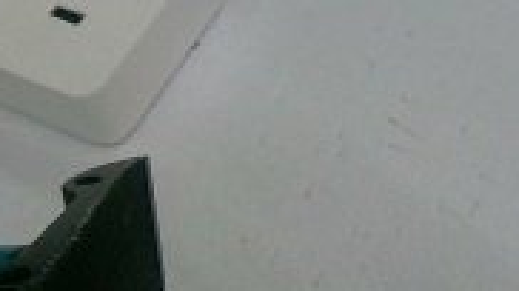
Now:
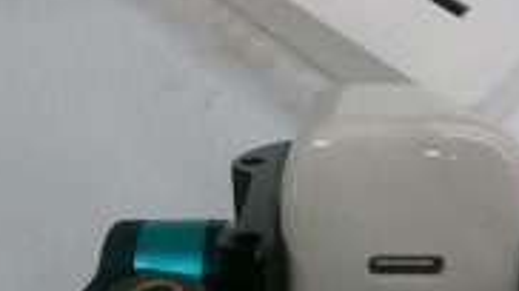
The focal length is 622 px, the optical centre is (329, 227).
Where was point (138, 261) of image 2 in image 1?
on the gripper
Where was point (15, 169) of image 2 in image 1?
out of view
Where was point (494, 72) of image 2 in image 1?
[110, 63]
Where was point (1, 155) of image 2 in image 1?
out of view
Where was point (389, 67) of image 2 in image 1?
[17, 76]
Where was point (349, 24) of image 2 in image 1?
out of view
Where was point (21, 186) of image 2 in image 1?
out of view
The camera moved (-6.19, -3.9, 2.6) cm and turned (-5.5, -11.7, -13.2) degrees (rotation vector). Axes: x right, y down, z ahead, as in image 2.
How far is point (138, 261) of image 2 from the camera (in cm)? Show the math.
Same point in image 1: it moves with the camera, so can't triangulate
Depth ≈ 9.1 cm
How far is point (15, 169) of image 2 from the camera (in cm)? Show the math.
Same point in image 1: out of view, so can't triangulate
Depth ≈ 22.0 cm
